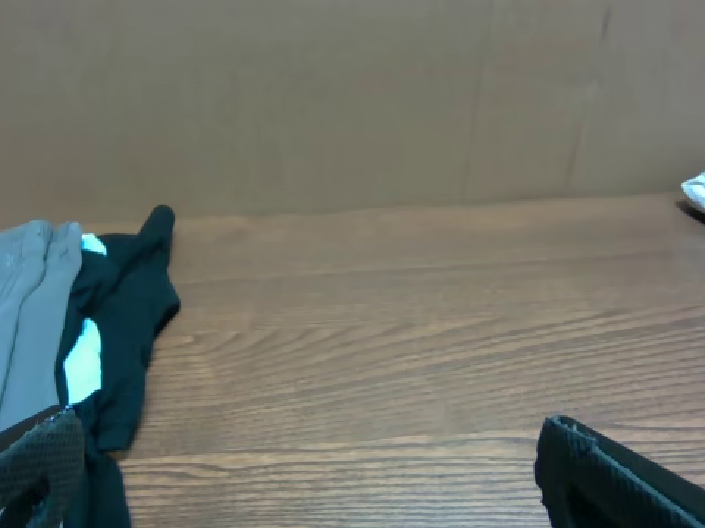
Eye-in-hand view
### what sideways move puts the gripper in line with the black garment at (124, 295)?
Probably 6.3 inches to the left.

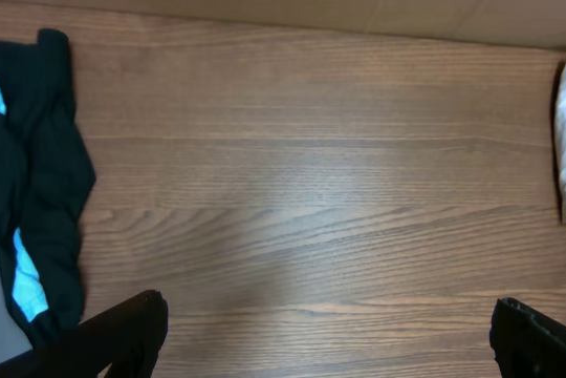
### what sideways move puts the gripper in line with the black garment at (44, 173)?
Probably 12.3 inches to the left.

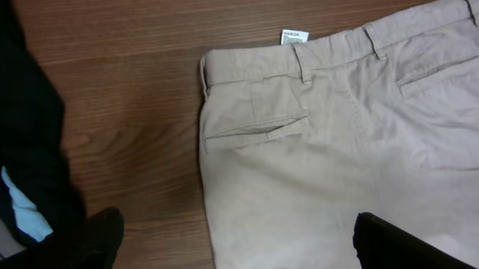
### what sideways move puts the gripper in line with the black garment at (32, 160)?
Probably 9.0 inches to the left.

